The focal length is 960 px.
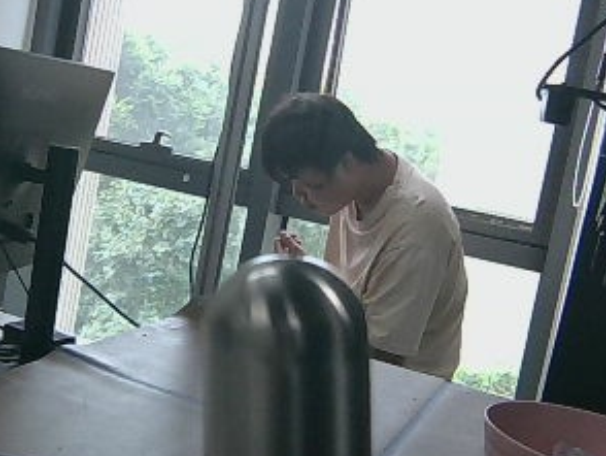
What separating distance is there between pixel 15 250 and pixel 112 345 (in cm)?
23.9

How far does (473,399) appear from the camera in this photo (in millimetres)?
1308

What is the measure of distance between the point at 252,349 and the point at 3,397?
896 mm

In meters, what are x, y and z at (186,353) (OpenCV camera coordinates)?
(-0.151, 0.163, 1.240)

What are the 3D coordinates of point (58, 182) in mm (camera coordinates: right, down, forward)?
(-320, -59, 1236)

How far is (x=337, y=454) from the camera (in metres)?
0.123

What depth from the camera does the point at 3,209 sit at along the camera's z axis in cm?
125.9

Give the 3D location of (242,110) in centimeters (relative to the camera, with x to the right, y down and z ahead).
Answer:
(-9.3, -18.0, 145.7)

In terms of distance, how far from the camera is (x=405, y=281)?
78.08 inches

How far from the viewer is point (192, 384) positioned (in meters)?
1.120

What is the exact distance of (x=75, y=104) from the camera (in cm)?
137.4

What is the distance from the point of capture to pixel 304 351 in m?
0.122

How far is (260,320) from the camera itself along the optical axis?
0.405ft

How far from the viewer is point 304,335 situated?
0.123m
